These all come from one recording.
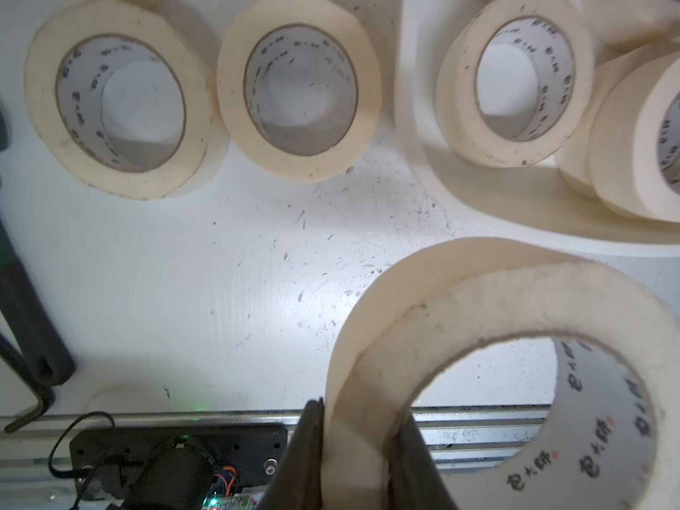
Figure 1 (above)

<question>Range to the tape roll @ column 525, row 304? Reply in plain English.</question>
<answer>The camera is separated from the tape roll @ column 525, row 304 by 6.3 centimetres.</answer>
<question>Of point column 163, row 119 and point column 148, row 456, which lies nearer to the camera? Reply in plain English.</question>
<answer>Looking at point column 163, row 119 and point column 148, row 456, the camera sits closer to point column 163, row 119.</answer>
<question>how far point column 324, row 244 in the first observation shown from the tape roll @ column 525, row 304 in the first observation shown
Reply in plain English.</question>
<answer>The distance from point column 324, row 244 in the first observation shown to the tape roll @ column 525, row 304 in the first observation shown is 20.9 centimetres.</answer>
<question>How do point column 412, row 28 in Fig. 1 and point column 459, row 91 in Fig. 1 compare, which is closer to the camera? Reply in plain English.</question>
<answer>From the camera's viewpoint, the closer of point column 412, row 28 in Fig. 1 and point column 459, row 91 in Fig. 1 is point column 412, row 28 in Fig. 1.</answer>
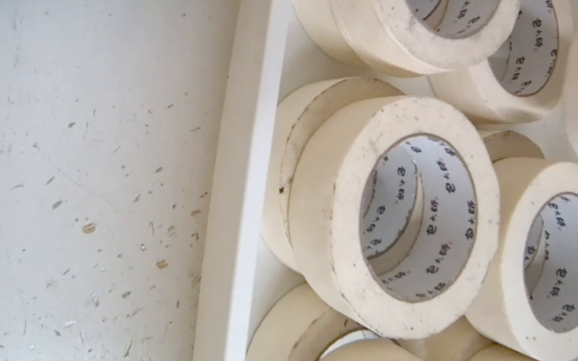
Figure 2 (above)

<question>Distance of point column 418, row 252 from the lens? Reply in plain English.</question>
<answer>Point column 418, row 252 appears at a camera distance of 29.0 centimetres.</answer>
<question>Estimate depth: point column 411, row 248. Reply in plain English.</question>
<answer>Seen from the camera, point column 411, row 248 lies at a depth of 29.2 centimetres.</answer>
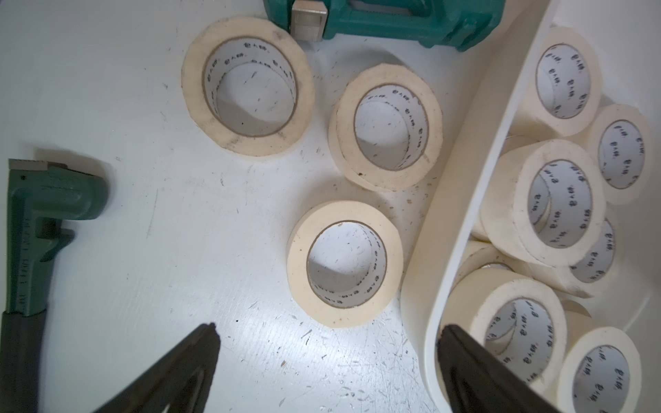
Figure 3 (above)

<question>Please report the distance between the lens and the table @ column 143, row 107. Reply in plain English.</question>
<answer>The depth of the table @ column 143, row 107 is 21.5 centimetres.</answer>
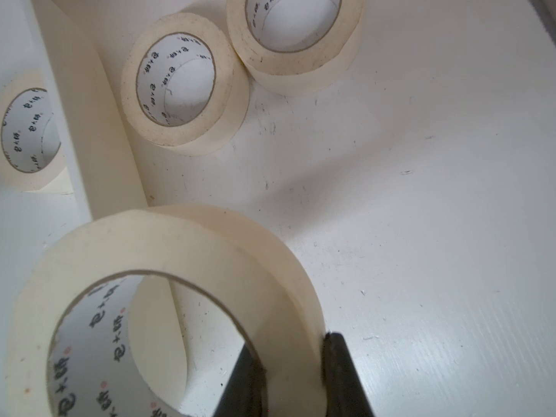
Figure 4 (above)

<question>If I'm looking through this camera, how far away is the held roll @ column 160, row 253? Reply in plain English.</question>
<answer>From where the picture was taken, the held roll @ column 160, row 253 is about 8.2 centimetres away.</answer>
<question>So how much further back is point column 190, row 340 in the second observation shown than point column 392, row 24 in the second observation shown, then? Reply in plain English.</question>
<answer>Along the optical axis, point column 190, row 340 in the second observation shown is offset behind point column 392, row 24 in the second observation shown by 3.7 centimetres.</answer>
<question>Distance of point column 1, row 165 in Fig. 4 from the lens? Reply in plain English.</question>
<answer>From the lens, point column 1, row 165 in Fig. 4 is about 27.9 centimetres away.</answer>
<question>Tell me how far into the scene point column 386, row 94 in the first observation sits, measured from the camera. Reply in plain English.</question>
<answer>Point column 386, row 94 in the first observation has a depth from the camera of 23.7 centimetres.</answer>
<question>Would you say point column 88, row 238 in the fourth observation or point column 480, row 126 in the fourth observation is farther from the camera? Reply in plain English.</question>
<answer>Measured from the camera, the farther of point column 88, row 238 in the fourth observation and point column 480, row 126 in the fourth observation is point column 480, row 126 in the fourth observation.</answer>
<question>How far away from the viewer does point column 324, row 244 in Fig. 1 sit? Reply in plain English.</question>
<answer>The estimated depth of point column 324, row 244 in Fig. 1 from the camera is 26.4 centimetres.</answer>
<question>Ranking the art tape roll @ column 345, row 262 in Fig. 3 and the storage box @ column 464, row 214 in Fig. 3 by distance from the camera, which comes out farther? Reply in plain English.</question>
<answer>Out of the art tape roll @ column 345, row 262 in Fig. 3 and the storage box @ column 464, row 214 in Fig. 3, the one further from the camera is the art tape roll.</answer>
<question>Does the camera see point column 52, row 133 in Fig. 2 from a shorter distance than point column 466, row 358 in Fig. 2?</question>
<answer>Yes.</answer>
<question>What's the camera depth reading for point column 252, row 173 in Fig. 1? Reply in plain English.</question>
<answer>Seen from the camera, point column 252, row 173 in Fig. 1 lies at a depth of 24.7 centimetres.</answer>
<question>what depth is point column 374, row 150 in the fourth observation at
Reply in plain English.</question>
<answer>The distance from the camera to point column 374, row 150 in the fourth observation comes out to 22.8 centimetres.</answer>
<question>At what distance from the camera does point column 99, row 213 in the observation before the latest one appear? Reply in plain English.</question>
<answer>The depth of point column 99, row 213 in the observation before the latest one is 20.3 centimetres.</answer>
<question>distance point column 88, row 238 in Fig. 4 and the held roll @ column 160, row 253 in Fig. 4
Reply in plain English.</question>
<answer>The straight-line distance between point column 88, row 238 in Fig. 4 and the held roll @ column 160, row 253 in Fig. 4 is 2.7 centimetres.</answer>
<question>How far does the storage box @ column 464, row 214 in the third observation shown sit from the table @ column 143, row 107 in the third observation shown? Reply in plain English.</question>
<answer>distance from the table @ column 143, row 107 in the third observation shown to the storage box @ column 464, row 214 in the third observation shown is roughly 29.9 centimetres</answer>
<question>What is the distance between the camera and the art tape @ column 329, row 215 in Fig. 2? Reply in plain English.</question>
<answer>The art tape @ column 329, row 215 in Fig. 2 appears at a camera distance of 22.4 centimetres.</answer>
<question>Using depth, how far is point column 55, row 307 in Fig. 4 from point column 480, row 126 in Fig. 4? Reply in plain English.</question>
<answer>The direct distance between point column 55, row 307 in Fig. 4 and point column 480, row 126 in Fig. 4 works out to 29.0 centimetres.</answer>
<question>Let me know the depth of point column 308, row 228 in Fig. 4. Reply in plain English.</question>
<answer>The camera sees point column 308, row 228 in Fig. 4 at a depth of 23.7 centimetres.</answer>
